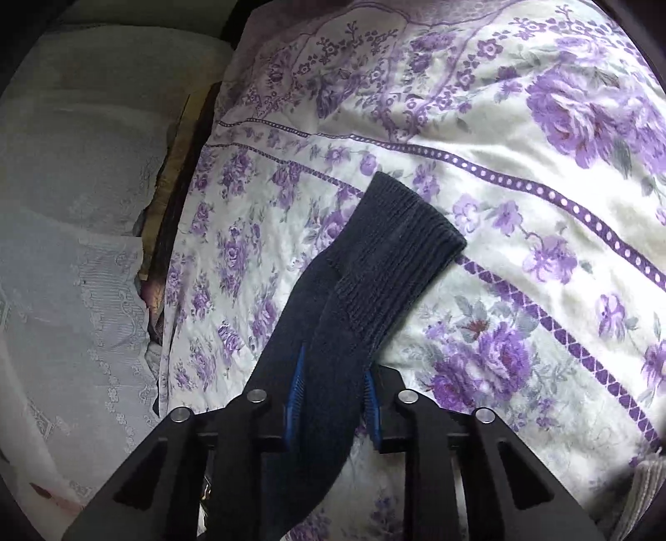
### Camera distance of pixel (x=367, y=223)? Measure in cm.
about 11.6 cm

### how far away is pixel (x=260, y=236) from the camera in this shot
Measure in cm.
about 21.3 cm

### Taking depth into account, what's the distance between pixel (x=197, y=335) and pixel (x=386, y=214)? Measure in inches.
about 11.4 in

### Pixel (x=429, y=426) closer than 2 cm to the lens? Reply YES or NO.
NO

